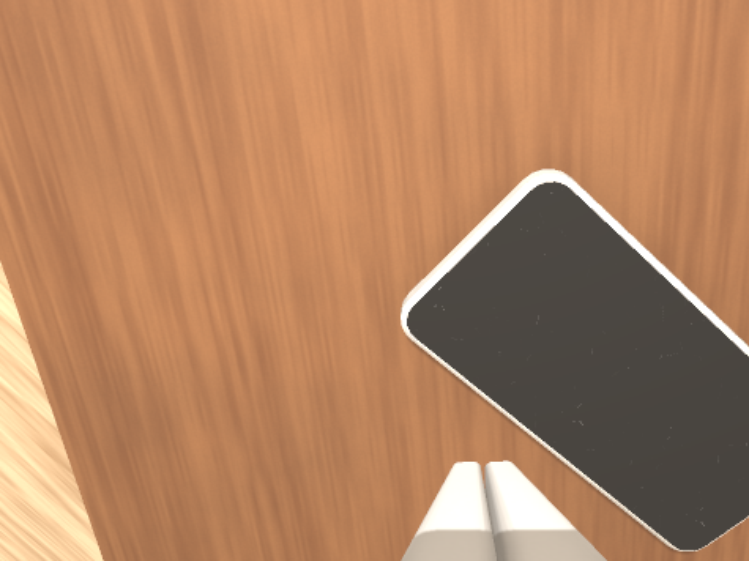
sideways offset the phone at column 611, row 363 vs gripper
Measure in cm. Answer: 5.4 centimeters right
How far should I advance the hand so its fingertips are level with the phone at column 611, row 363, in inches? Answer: 4.3 inches
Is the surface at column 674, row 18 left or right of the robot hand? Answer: right
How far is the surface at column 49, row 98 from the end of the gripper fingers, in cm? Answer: 17.3 centimeters
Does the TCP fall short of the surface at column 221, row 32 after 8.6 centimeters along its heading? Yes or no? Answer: yes
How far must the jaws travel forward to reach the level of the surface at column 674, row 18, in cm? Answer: 11.2 centimeters
